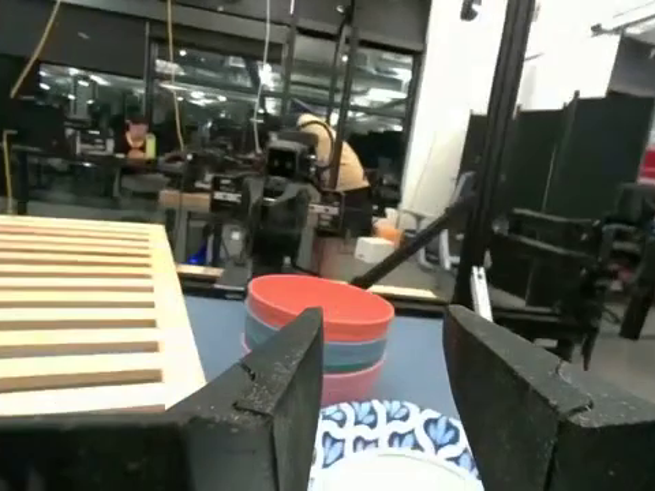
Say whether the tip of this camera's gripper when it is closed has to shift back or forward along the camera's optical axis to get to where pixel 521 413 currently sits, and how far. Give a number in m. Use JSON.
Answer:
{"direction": "back", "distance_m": 0.041}

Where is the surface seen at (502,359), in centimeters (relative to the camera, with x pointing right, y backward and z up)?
(3.0, -7.4, -2.0)

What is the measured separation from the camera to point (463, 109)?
3606 millimetres

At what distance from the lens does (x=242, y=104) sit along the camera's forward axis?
13.565ft

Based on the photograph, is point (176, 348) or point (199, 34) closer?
point (176, 348)

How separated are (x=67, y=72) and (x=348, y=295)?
4.41 m

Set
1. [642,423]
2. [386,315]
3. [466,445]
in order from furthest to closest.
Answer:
[386,315], [466,445], [642,423]

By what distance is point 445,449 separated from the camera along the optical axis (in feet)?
1.14

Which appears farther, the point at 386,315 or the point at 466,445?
the point at 386,315

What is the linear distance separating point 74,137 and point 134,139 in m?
0.54

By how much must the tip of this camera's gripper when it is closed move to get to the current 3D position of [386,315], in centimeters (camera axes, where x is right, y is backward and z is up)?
(4.9, -35.6, -5.4)

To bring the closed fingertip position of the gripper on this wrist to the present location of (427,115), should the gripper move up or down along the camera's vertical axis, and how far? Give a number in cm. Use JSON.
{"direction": "up", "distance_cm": 110.1}

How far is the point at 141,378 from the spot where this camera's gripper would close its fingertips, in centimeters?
13.2

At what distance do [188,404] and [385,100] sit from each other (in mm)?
4165

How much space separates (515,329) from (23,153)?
4.50 metres

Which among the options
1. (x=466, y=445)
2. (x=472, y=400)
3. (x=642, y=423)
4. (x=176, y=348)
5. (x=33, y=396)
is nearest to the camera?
(x=642, y=423)

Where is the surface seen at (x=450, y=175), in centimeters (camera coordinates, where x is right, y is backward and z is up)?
(103.8, -366.9, 58.8)

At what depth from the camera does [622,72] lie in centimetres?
410.7

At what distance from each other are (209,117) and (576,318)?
3872 millimetres

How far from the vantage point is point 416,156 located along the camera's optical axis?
12.072 feet

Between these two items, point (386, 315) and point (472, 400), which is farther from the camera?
point (386, 315)

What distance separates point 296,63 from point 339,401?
4.01 metres

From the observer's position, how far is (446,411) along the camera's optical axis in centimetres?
50.9

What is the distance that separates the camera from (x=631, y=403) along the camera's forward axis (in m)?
0.06

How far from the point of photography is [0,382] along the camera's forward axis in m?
0.17

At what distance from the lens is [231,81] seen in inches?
161.44

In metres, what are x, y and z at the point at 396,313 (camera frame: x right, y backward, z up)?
(0.130, -0.825, -0.127)
